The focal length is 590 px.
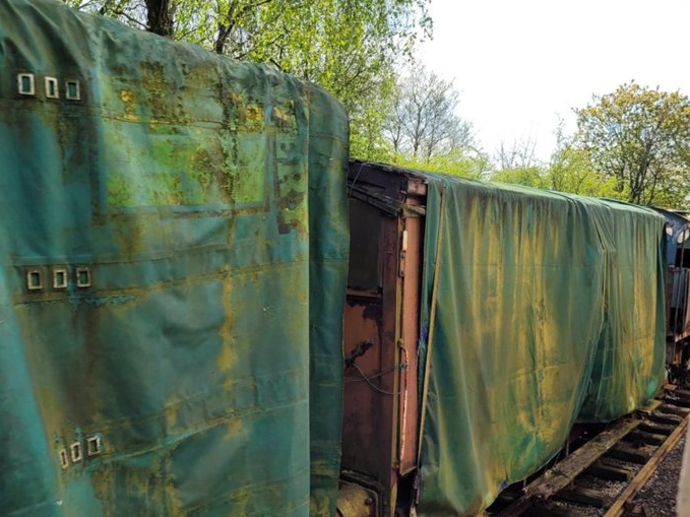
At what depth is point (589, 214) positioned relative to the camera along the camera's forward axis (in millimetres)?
6028

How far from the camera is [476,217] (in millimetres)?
4151

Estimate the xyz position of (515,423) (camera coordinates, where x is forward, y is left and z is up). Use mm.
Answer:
(4775, -1370, -1327)

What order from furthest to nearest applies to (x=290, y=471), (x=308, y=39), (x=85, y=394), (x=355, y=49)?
1. (x=355, y=49)
2. (x=308, y=39)
3. (x=290, y=471)
4. (x=85, y=394)

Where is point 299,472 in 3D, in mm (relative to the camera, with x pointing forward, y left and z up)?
(2738, 216, -1013)

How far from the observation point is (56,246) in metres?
1.96

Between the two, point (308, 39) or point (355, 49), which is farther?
point (355, 49)

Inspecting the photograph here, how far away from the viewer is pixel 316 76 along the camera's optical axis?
1251 centimetres

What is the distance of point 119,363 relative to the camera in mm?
2119

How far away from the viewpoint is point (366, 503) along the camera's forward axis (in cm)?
348

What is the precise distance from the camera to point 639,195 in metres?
27.5

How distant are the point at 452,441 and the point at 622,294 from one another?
3.97 m

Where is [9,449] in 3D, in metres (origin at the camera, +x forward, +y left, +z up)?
(1.71, 1.02, -0.58)

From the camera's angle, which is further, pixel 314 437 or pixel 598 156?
pixel 598 156

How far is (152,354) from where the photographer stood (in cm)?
222

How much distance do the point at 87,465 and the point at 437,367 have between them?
231cm

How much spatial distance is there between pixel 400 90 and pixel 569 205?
26.3 metres

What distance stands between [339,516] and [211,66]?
2.46 meters

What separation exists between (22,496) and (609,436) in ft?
23.7

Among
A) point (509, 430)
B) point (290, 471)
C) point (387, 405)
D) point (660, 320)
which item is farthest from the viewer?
point (660, 320)

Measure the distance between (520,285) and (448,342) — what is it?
1.33 metres

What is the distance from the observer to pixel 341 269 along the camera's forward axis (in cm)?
311

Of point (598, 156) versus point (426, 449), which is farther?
point (598, 156)
